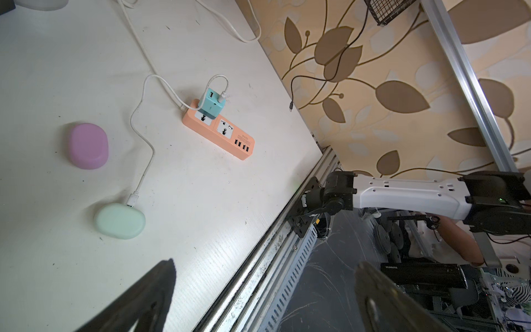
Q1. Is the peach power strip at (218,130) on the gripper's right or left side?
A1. Left

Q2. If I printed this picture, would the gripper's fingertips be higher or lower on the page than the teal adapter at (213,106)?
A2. Lower

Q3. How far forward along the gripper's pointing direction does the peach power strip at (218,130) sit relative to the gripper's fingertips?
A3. Approx. 31.5 centimeters

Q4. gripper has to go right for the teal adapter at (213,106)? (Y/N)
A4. N

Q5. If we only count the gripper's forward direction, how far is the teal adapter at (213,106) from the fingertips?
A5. Approx. 30.3 centimeters

